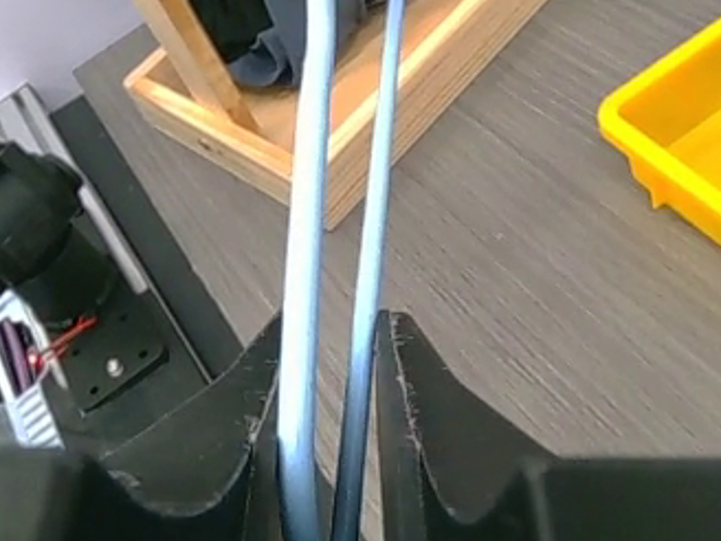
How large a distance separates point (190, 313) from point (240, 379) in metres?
0.517

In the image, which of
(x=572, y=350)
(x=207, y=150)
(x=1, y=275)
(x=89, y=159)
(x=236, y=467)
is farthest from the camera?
(x=89, y=159)

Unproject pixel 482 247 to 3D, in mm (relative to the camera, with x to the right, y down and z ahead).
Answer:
(78, -15, 553)

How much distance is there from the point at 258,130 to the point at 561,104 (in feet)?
0.735

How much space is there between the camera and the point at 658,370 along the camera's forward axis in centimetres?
46.7

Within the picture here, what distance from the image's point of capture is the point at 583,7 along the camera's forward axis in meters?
0.650

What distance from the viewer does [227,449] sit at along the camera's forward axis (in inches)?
3.37

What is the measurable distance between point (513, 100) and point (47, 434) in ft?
1.307

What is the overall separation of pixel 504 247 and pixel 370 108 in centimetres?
13.3

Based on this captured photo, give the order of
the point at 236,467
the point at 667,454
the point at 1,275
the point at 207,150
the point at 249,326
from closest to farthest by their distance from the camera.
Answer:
the point at 236,467 < the point at 667,454 < the point at 1,275 < the point at 249,326 < the point at 207,150

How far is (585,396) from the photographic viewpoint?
18.61 inches

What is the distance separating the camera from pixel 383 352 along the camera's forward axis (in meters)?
0.122

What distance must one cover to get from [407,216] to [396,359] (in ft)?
1.561

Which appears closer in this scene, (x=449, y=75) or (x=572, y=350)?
(x=572, y=350)

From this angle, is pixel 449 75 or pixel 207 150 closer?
pixel 449 75

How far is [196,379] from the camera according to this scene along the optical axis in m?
0.567

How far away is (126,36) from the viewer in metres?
0.844

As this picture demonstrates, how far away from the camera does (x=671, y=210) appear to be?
0.521 m

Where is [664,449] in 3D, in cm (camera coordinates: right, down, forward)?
(15.5, 9.1, 44.2)

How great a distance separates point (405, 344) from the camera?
123 millimetres

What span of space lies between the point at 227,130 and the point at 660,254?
30.8cm

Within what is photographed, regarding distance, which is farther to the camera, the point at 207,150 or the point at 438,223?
the point at 207,150

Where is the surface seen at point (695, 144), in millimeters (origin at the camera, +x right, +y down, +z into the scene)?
(212, -80, 540)
